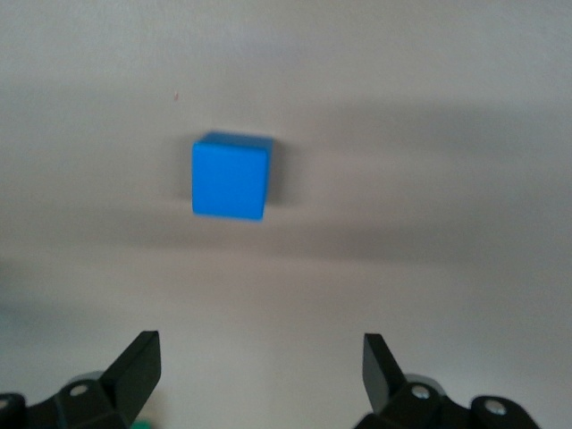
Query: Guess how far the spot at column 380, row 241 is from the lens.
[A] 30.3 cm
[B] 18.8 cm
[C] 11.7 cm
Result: A
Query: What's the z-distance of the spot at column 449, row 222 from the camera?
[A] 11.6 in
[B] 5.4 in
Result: A
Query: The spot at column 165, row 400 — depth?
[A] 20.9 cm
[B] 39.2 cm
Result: B
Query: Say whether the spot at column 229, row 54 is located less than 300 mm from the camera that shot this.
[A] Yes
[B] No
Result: A
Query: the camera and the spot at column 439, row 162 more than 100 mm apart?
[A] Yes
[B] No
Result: A
